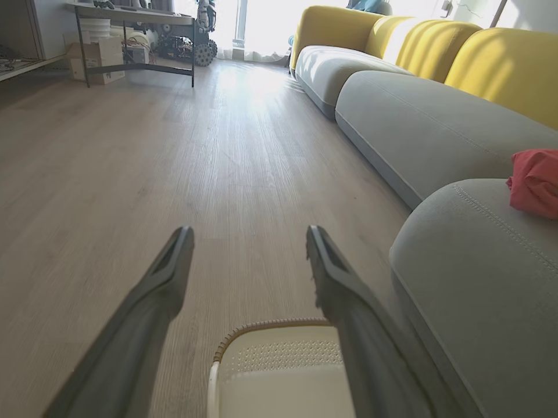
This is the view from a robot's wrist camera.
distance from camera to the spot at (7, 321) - 52.3 cm.
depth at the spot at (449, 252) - 52.9 cm.
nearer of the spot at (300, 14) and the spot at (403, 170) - The spot at (403, 170).
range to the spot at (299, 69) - 256.4 cm.
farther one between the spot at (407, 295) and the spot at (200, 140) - The spot at (200, 140).
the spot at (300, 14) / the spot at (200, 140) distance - 202.3 cm.
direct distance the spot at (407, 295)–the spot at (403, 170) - 59.4 cm.
